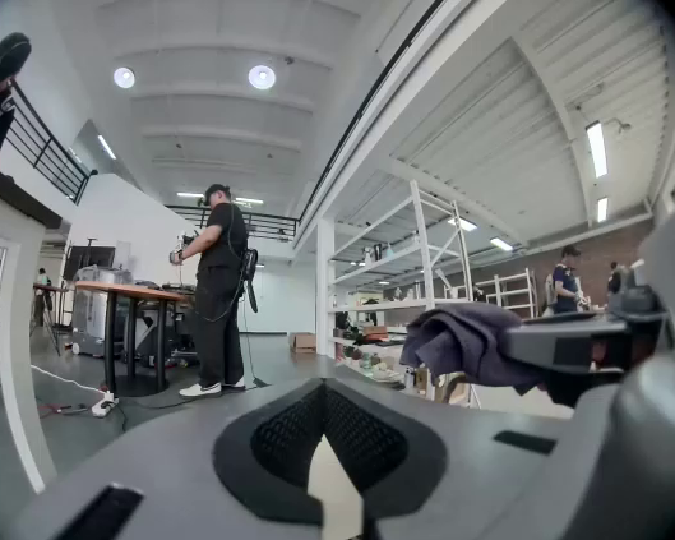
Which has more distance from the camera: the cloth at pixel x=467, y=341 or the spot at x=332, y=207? The spot at x=332, y=207 is the more distant one.
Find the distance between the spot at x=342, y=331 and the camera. The depth is 2.56 meters.
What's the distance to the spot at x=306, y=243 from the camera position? About 4.49 meters.
